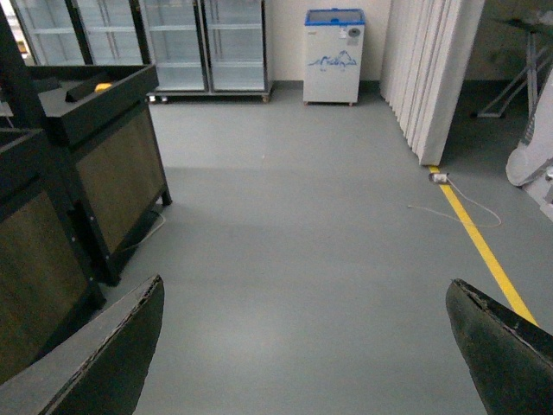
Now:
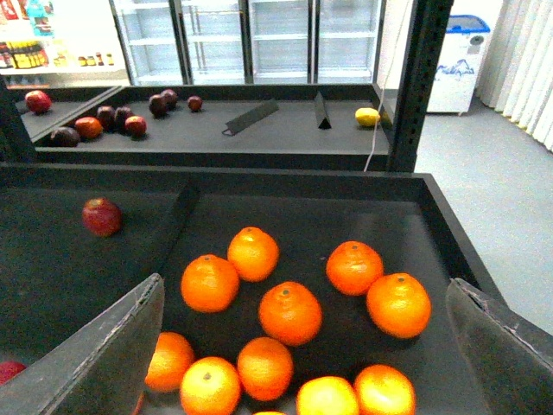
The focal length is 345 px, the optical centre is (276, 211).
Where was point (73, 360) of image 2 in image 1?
on the gripper
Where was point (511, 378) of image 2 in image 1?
on the gripper
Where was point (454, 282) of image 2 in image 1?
on the gripper
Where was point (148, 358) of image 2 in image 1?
on the gripper
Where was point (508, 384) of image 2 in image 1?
on the gripper
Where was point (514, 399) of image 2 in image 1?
on the gripper
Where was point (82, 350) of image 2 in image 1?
on the gripper
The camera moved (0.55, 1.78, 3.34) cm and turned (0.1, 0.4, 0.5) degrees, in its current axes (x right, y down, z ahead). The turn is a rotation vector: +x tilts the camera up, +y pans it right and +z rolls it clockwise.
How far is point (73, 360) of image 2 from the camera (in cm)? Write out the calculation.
In image 1: it moves with the camera, so can't triangulate
Depth by eye ≈ 6.6 cm
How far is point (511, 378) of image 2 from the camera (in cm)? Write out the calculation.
In image 1: it moves with the camera, so can't triangulate
Depth by eye ≈ 7.6 cm
